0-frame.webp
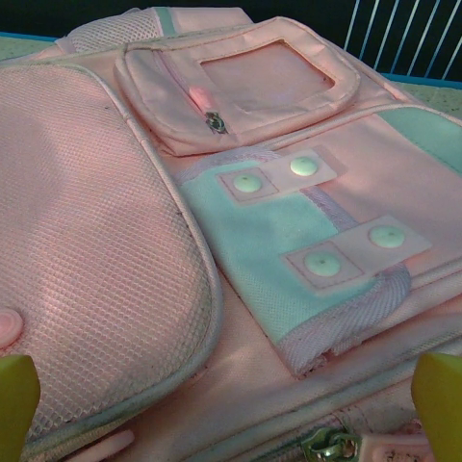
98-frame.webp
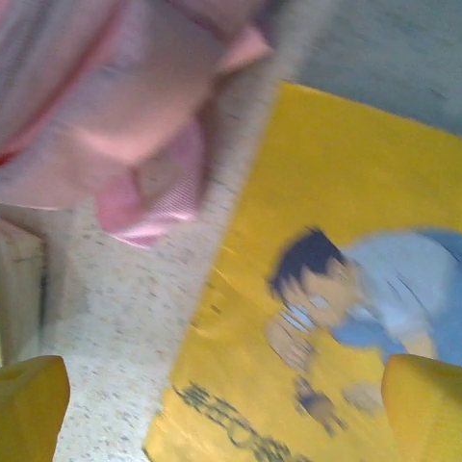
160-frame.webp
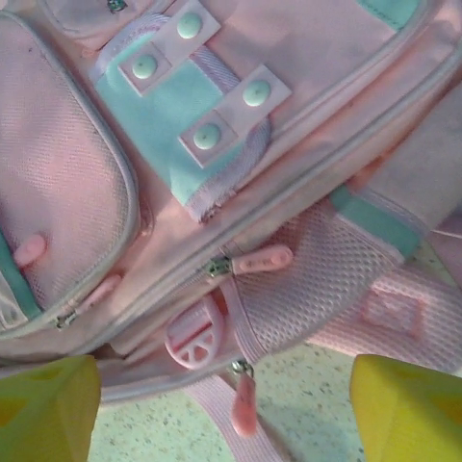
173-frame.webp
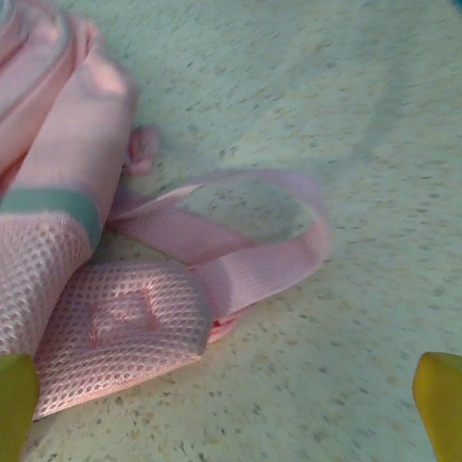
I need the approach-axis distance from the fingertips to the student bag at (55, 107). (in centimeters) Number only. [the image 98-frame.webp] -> 7.1
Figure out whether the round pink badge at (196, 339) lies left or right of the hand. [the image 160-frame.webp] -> left
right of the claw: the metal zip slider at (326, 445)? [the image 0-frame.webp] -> Yes
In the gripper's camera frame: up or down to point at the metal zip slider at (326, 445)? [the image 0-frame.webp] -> down
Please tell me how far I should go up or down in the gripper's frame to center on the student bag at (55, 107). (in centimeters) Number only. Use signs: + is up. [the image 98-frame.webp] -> 5.4
